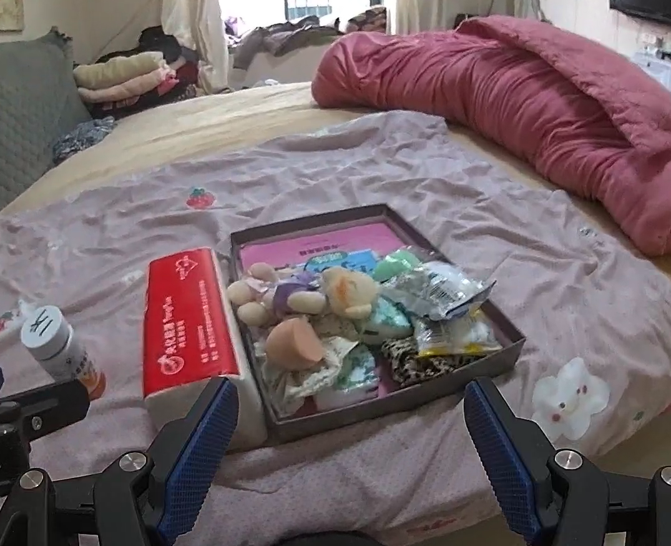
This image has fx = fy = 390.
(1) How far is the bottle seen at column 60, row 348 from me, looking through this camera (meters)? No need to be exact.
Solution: Approximately 0.27 m.
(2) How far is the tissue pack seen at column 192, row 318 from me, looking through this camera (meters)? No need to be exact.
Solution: Approximately 0.28 m.
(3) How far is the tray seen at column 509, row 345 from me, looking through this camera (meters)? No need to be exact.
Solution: Approximately 0.30 m.
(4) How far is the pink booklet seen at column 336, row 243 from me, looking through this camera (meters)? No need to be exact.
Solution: Approximately 0.51 m.
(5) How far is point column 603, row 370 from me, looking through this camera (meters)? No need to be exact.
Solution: Approximately 0.31 m.
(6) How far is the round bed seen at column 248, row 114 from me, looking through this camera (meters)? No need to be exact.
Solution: Approximately 1.27 m.
